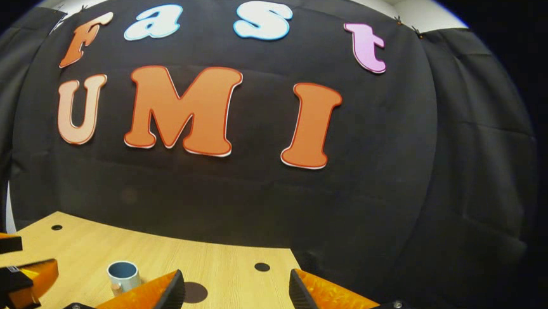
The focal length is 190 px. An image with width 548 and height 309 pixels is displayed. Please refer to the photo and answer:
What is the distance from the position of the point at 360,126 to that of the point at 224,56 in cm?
48.5

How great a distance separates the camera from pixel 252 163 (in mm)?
566

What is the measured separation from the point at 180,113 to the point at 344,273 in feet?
2.798

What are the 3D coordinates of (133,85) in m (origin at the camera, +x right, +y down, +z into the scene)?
(-0.403, -0.283, 0.435)

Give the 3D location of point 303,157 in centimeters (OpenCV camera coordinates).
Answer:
(9.0, 0.7, 58.4)

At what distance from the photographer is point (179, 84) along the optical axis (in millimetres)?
468

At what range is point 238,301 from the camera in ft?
1.032

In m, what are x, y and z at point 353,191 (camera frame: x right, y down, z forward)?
(0.290, 0.130, 0.629)

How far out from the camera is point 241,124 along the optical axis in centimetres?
53.5

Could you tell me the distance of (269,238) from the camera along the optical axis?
63.2cm

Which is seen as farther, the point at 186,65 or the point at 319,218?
the point at 319,218

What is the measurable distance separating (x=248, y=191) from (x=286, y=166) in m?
0.148

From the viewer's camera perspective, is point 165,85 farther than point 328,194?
No

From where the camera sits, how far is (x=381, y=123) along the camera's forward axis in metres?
0.603

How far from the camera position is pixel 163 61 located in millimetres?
437

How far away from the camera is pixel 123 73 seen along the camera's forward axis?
1.354 ft

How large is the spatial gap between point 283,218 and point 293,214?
3.8 cm

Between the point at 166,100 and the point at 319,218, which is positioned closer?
the point at 166,100

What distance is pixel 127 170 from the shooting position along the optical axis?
48.6 cm

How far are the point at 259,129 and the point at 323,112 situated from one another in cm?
20.6

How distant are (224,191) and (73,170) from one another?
24.74 inches
